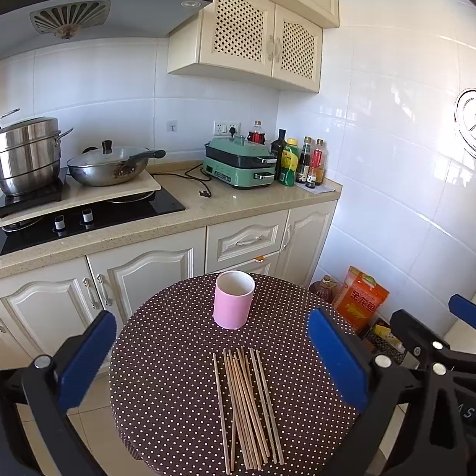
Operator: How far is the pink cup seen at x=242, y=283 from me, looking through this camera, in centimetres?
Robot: Approx. 50.0 cm.
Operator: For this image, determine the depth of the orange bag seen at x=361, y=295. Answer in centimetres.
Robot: Approx. 105.3 cm.
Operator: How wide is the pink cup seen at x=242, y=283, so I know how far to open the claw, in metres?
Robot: Approx. 0.076 m.
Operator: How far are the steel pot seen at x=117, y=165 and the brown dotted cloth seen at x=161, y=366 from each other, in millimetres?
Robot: Approx. 587 mm.
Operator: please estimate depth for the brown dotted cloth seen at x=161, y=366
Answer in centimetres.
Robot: Approx. 41.0 cm.
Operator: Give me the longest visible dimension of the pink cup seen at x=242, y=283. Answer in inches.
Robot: Approx. 5.1 in.
